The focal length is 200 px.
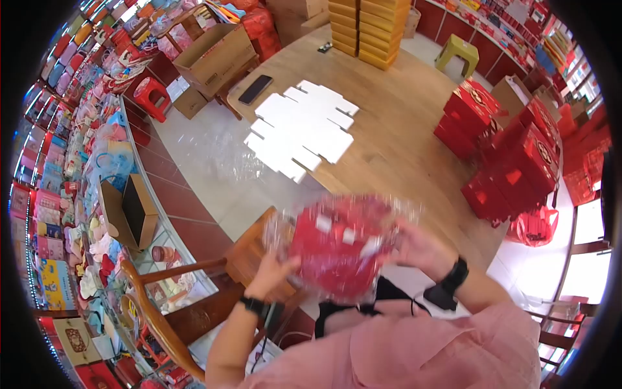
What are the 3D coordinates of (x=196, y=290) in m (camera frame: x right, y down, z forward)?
(-0.557, 0.445, 0.754)

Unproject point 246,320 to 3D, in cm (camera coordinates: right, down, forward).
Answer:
(-13.3, 24.7, 32.8)

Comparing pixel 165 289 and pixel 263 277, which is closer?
pixel 263 277

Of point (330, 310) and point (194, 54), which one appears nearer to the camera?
point (330, 310)

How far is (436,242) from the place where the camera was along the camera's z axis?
290 mm

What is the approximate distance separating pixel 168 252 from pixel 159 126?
180.2 cm

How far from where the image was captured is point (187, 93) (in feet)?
4.869

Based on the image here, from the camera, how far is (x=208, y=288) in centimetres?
70.2

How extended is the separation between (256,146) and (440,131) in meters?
0.650

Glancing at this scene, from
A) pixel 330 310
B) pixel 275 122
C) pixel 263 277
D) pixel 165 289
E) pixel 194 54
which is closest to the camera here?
pixel 263 277

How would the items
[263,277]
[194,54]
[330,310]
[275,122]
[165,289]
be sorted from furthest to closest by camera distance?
[194,54] → [165,289] → [275,122] → [330,310] → [263,277]

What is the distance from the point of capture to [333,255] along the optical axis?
14.35 inches

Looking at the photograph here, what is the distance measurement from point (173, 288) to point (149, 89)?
2.013 metres

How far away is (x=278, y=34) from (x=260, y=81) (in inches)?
49.89

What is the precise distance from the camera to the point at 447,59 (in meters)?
1.243

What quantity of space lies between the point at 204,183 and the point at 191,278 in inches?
33.78

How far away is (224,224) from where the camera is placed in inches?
54.42

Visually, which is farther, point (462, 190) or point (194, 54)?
point (194, 54)

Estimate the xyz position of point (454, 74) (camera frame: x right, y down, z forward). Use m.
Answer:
(1.367, -1.187, 1.279)

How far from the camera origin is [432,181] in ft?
1.879

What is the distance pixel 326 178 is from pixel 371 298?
0.365 meters

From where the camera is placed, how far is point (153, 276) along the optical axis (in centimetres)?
44.4

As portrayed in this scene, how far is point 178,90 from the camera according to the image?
136.2cm
